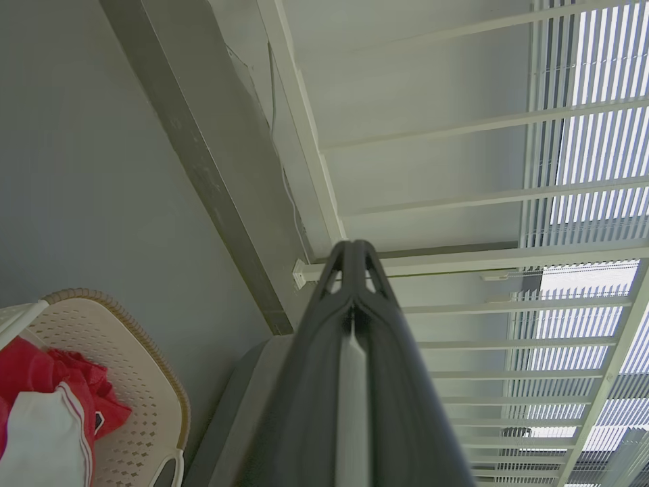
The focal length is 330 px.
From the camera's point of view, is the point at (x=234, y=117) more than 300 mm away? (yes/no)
Yes
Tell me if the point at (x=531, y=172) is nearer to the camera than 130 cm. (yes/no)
Yes
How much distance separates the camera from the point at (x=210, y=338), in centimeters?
72.1 cm
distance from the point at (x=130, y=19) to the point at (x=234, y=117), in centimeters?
27.0 cm
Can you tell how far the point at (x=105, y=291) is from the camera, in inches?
19.8 in
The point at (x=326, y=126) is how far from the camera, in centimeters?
95.6 cm
